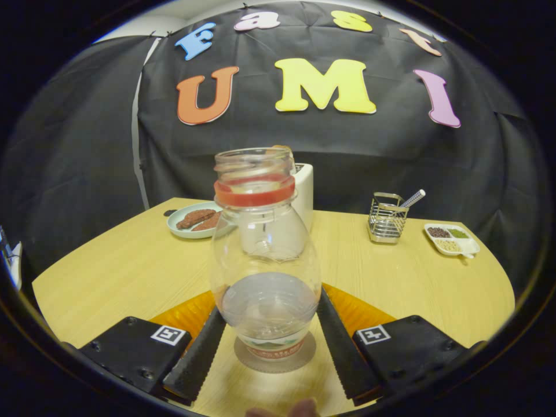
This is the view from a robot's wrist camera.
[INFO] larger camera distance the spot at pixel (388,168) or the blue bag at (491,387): Not found
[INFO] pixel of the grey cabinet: No grey cabinet in view
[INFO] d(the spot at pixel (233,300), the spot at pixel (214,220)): 40.5 centimeters
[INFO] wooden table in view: Yes
